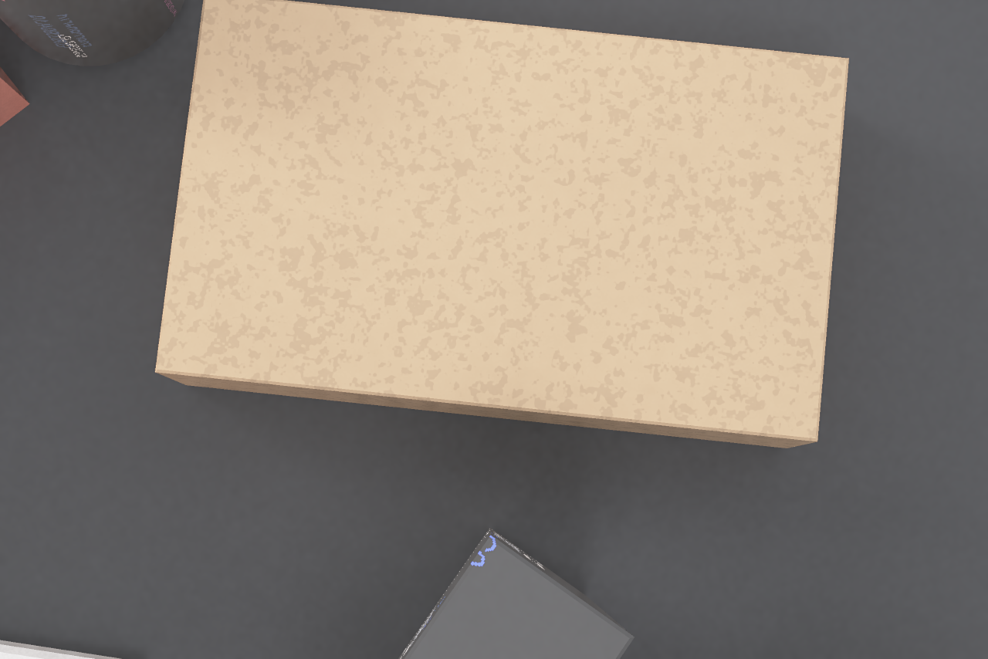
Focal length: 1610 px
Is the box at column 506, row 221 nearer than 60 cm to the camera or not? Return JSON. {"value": true}
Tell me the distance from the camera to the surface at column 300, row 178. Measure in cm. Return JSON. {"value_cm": 46.2}
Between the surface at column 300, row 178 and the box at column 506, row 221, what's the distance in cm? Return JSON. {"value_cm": 6.1}
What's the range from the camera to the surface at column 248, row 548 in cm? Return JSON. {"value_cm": 49.8}
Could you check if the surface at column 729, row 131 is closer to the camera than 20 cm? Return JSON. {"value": false}
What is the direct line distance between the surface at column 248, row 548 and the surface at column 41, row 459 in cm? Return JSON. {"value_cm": 7.1}
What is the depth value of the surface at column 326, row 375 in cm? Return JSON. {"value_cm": 45.5}
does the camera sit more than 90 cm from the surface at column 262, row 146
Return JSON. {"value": false}
